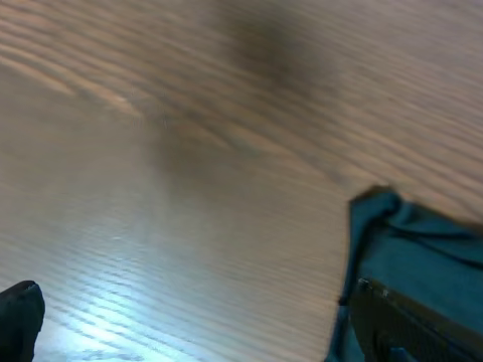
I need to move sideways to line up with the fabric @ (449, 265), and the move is twenty-two centimetres to the right.
